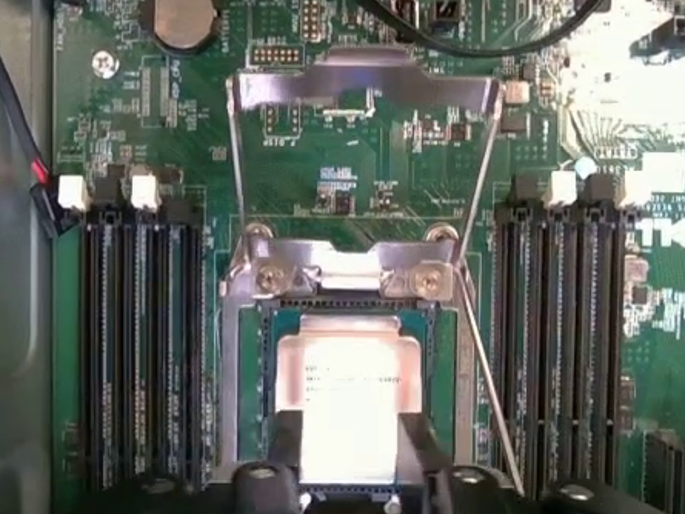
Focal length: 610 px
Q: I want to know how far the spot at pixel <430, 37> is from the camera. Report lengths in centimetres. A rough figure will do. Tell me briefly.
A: It's 17 centimetres away.
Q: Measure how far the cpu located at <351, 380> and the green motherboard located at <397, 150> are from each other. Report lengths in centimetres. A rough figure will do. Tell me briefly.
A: Somewhere around 7 centimetres.
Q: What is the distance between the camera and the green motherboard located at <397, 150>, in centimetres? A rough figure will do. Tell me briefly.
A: Roughly 18 centimetres.
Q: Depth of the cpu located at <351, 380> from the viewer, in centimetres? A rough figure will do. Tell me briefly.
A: Maybe 18 centimetres.
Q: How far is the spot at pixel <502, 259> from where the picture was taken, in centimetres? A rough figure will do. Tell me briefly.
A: I'd say 18 centimetres.
